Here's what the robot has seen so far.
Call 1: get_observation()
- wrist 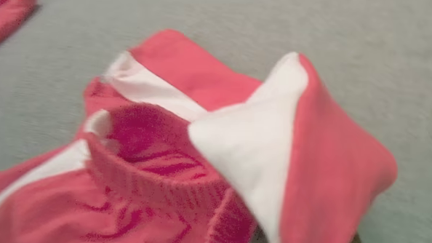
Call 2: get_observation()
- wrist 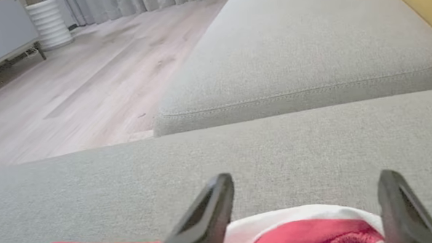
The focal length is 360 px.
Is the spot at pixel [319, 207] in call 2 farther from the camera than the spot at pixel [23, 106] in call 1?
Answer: nope
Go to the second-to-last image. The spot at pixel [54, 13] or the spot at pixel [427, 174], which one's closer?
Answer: the spot at pixel [427, 174]
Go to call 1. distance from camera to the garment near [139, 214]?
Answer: 15.7 centimeters
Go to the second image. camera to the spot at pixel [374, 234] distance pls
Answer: 19.4 centimeters
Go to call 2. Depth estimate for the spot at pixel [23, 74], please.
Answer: 292.7 centimeters
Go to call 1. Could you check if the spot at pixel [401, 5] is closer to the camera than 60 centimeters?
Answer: yep
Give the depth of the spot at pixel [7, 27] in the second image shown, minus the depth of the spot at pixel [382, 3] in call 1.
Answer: 258.5 centimeters
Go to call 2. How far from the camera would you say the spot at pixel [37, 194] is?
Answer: 44.6 centimeters
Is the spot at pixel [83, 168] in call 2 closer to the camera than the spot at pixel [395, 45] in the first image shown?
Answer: nope
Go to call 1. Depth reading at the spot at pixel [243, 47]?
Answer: 28.8 centimeters
